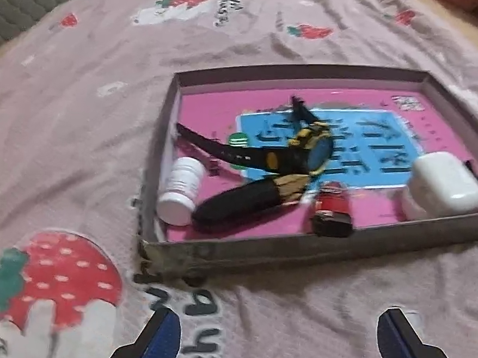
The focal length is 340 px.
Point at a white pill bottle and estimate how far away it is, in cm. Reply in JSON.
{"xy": [178, 191], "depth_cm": 21.6}
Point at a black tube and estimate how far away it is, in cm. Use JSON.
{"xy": [244, 197], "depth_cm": 22.2}
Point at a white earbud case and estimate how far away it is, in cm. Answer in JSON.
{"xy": [442, 187], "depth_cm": 21.6}
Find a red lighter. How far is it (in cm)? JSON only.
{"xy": [334, 210], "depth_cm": 19.3}
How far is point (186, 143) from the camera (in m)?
0.288
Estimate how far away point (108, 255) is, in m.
0.214
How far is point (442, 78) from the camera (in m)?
0.425
